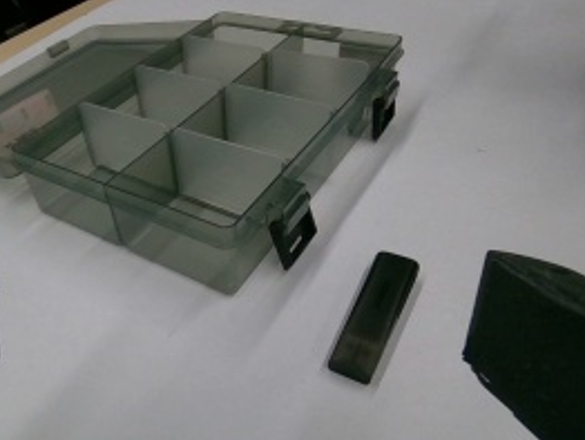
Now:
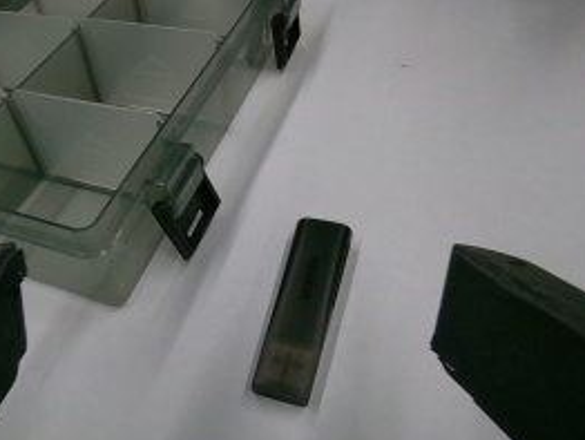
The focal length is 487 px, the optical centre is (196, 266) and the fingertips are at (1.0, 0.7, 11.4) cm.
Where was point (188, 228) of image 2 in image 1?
[291, 246]
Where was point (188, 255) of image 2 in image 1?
[288, 266]
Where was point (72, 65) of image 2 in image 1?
[213, 116]
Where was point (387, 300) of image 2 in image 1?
[442, 322]
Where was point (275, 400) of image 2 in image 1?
[344, 377]
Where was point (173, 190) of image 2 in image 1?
[287, 214]
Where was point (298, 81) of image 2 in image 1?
[387, 151]
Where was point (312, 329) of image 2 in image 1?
[379, 330]
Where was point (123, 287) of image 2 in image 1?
[237, 280]
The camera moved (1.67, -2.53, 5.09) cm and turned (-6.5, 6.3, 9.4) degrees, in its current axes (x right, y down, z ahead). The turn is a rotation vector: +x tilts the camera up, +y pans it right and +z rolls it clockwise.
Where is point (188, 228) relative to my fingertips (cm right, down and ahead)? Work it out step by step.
In image 1: (291, 246)
Lens distortion: small
Corrected for the turn = (291, 246) rotated by (6.5, -6.3, -9.4) degrees = (228, 180)
Disparity in y = 180 − 228 = -48 px
Pixels from centre = 180 − 266 = -86 px
Depth = (focal length × move down − pixels from centre × move ahead) ÷ disparity = (487 × (-2.53) − (-86) × 5.09) ÷ (-48) = (-1232.11 − (-437.74)) ÷ (-48) = -794.37 ÷ (-48) = 16.5 cm
Right of the camera = (x − centre x) × depth ÷ focal length = (188 − 196) × 16.5 ÷ 487 = -0.3 cm
Down from the camera = (y − centre y) × depth ÷ focal length = (228 − 266) × 16.5 ÷ 487 = -1.3 cm
Offset = (right, down, depth) − fingertips = (-0.3, -1.3, 16.5) − (1.0, 0.7, 11.4) = (-1.3, -2.0, 5.1) cm
Between the fingers? no
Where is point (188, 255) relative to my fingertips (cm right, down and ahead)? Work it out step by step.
In image 1: (288, 266)
Lens distortion: small
Corrected for the turn = (288, 266) rotated by (6.5, -6.3, -9.4) degrees = (228, 200)
Disparity in y = 200 − 255 = -55 px
Pixels from centre = 200 − 266 = -66 px
Depth = (focal length × move down − pixels from centre × move ahead) ÷ disparity = (487 × (-2.53) − (-66) × 5.09) ÷ (-55) = (-1232.11 − (-335.94)) ÷ (-55) = -896.17 ÷ (-55) = 16.3 cm
Right of the camera = (x − centre x) × depth ÷ focal length = (188 − 196) × 16.3 ÷ 487 = -0.3 cm
Down from the camera = (y − centre y) × depth ÷ focal length = (255 − 266) × 16.3 ÷ 487 = -0.4 cm
Offset = (right, down, depth) − fingertips = (-0.3, -0.4, 16.3) − (1.0, 0.7, 11.4) = (-1.3, -1.1, 4.9) cm
Between the fingers? no
